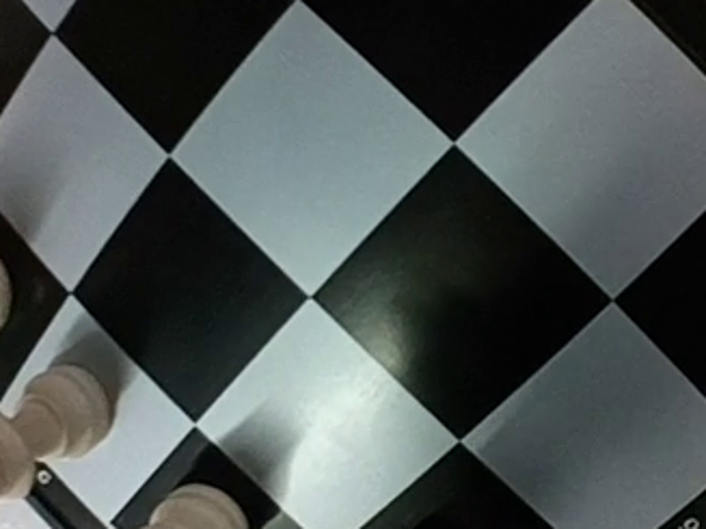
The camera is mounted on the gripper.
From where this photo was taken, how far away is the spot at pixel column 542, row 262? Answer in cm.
10 centimeters
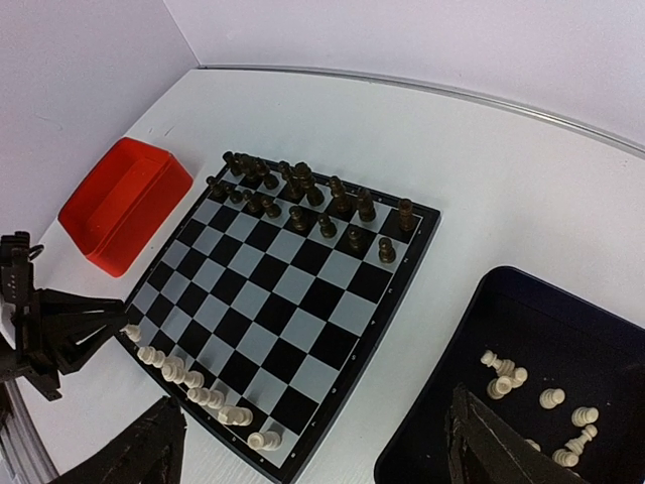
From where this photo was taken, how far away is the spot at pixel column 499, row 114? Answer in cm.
38 centimeters
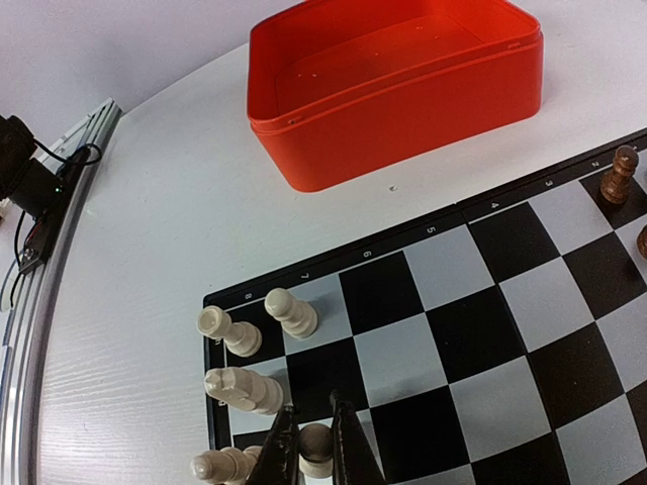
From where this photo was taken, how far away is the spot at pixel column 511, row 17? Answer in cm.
17 centimeters
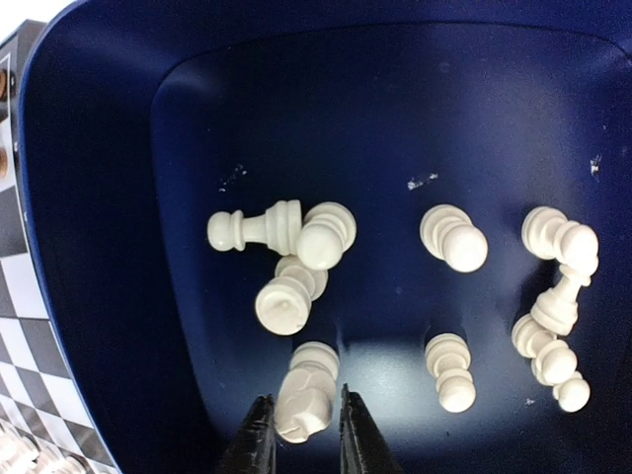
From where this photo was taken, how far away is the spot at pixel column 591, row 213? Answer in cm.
9 centimeters
